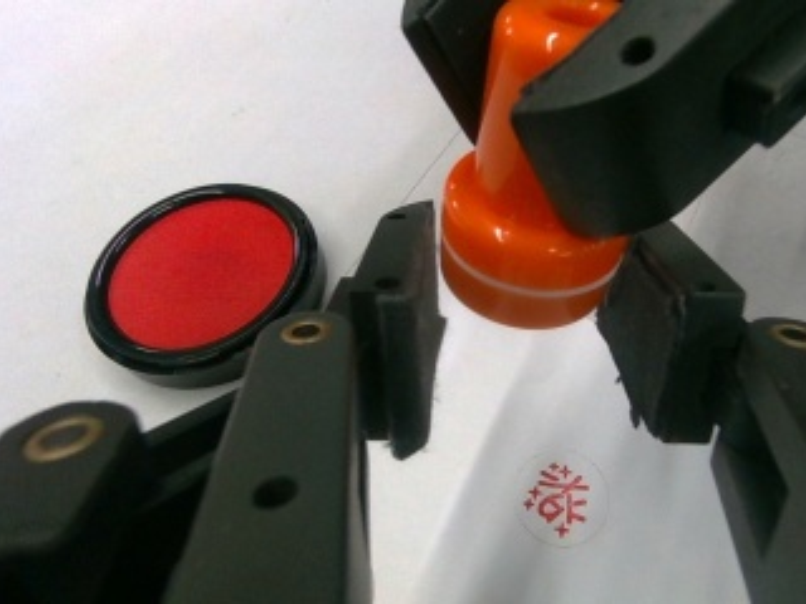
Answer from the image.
Q1. For an observer way out past the red disc and the orange cap seen at (555, 262), facing the camera, which would be the foreground object, the red disc or the orange cap seen at (555, 262)?
(1) the orange cap (2) the red disc
A1. (2) the red disc

Q2. If the camera panned right, would the red disc's distance from the centre of the view grow?
(1) yes (2) no
A2. (1) yes

Q3. In a horizontally mirrored copy of this shot, the orange cap seen at (555, 262) sits on which side of the red disc, right or left?
(1) right (2) left
A3. (2) left

Q4. With depth measured from the camera, does `depth(the orange cap seen at (555, 262)) > depth(the red disc)` hold?
(1) no (2) yes
A4. (1) no

Q5. Suppose two copies of the orange cap seen at (555, 262) slid sideways at the same speed in opposite directions. Which way, left or right, is the one that exits the photo first going?
(1) right (2) left
A5. (1) right

